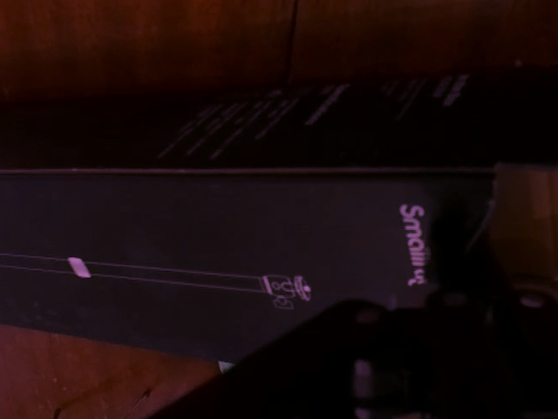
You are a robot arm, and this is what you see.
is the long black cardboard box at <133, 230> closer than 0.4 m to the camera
yes
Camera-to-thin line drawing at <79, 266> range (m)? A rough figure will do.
Roughly 0.23 m.
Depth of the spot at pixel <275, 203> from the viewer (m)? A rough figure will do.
It's 0.17 m away.
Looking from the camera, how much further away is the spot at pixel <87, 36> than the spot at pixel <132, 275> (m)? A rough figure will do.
About 0.06 m further away.
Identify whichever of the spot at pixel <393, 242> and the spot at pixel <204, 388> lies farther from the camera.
the spot at pixel <393, 242>
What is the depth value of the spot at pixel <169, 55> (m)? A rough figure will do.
Close to 0.26 m.
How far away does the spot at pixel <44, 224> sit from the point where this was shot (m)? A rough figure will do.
About 0.23 m from the camera.
